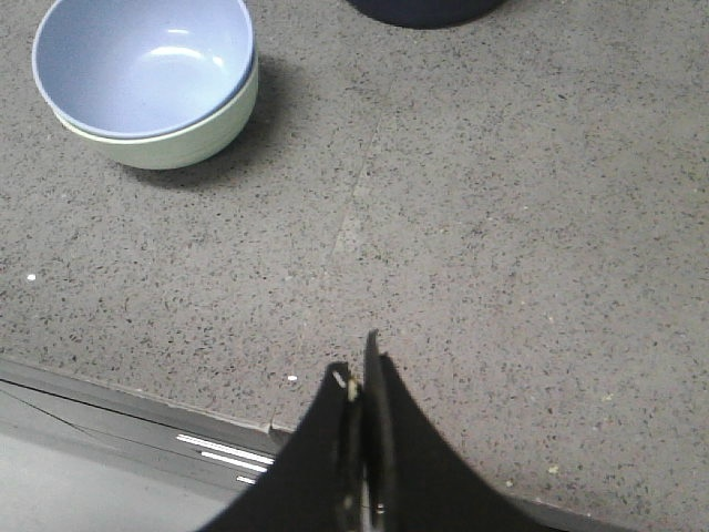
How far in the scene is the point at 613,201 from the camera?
0.343m

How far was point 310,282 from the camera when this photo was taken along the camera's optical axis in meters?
0.327

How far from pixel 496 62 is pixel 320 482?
1.318ft

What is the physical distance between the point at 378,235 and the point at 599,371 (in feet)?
0.475

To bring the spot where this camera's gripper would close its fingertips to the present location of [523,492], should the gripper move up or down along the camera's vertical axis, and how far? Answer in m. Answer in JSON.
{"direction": "down", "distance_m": 0.081}

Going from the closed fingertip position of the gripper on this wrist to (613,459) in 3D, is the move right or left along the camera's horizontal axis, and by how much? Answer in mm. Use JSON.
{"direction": "right", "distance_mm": 123}

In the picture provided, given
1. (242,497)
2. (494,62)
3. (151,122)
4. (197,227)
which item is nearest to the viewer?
(242,497)

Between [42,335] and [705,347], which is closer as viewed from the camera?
[705,347]

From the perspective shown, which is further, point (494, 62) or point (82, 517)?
point (82, 517)

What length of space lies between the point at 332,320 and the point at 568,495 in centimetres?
14.6

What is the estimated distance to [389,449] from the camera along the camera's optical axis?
3.10 inches

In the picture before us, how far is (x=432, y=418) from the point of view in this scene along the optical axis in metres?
0.280

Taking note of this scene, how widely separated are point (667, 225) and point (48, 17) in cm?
40.0

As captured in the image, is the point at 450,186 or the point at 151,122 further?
the point at 151,122

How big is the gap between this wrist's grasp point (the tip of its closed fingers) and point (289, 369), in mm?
189

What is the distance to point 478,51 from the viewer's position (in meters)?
0.423

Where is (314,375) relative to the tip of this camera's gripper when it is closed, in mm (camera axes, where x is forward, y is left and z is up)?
(180, 23, -34)

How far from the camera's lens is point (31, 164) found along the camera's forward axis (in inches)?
15.35

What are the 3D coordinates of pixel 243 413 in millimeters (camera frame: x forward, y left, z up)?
(288, 57, -84)

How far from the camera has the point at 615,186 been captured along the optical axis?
13.75 inches

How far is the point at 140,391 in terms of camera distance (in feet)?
0.975

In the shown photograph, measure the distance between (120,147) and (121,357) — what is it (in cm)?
12.2

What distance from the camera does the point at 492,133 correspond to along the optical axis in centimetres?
37.9

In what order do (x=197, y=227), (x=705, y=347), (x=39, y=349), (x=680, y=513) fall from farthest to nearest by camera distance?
(x=197, y=227) → (x=39, y=349) → (x=705, y=347) → (x=680, y=513)

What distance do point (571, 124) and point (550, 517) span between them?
0.249 m

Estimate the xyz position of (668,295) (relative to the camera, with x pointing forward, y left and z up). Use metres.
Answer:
(0.308, -0.178, -0.024)

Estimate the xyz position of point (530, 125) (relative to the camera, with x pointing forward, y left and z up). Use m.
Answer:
(0.380, -0.124, 0.088)
